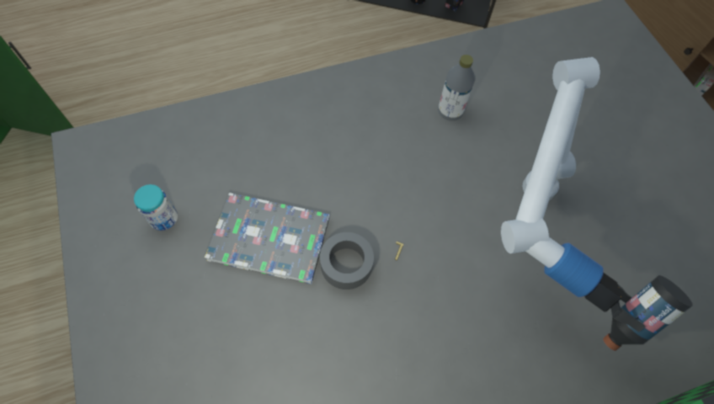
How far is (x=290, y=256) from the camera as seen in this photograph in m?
1.112

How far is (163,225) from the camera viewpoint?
3.710ft

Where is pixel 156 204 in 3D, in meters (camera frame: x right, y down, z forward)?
(-0.420, 0.004, 1.061)

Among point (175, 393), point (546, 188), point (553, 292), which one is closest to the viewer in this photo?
point (546, 188)

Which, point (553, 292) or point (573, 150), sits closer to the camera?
point (553, 292)

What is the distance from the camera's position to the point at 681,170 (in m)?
1.269

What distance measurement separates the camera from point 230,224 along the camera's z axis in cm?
114.2

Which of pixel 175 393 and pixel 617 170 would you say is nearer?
pixel 175 393

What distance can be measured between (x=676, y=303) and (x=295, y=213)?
757mm

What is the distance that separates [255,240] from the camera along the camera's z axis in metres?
1.126

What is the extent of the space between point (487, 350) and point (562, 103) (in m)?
0.518

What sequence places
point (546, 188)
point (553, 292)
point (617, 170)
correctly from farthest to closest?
point (617, 170)
point (553, 292)
point (546, 188)

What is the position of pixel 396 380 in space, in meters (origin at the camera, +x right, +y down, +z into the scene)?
(0.081, 0.359, 1.021)

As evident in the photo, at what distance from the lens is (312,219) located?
1.154m

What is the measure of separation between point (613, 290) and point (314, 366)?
58.2cm

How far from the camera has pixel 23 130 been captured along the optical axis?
2135mm

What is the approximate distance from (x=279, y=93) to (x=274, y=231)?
408mm

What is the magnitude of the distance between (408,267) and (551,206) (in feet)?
1.253

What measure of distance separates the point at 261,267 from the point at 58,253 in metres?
1.214

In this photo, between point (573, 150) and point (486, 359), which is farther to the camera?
point (573, 150)

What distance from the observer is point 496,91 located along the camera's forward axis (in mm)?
1366

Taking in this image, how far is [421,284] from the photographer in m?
1.114

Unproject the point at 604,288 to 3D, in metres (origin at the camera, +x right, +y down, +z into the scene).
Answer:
(0.436, 0.152, 0.891)
